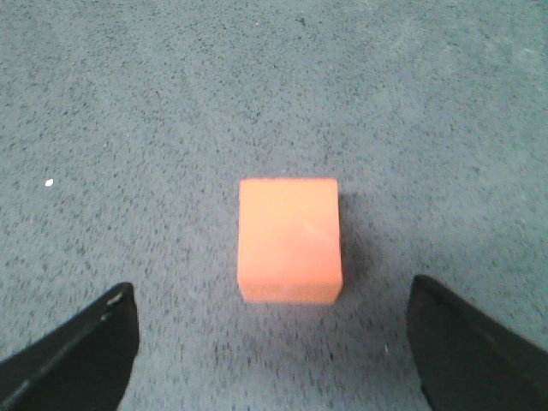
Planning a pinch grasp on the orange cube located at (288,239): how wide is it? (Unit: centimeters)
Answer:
The orange cube located at (288,239): about 5.8 cm.
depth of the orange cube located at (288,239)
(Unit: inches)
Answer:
9.4 in, roughly.
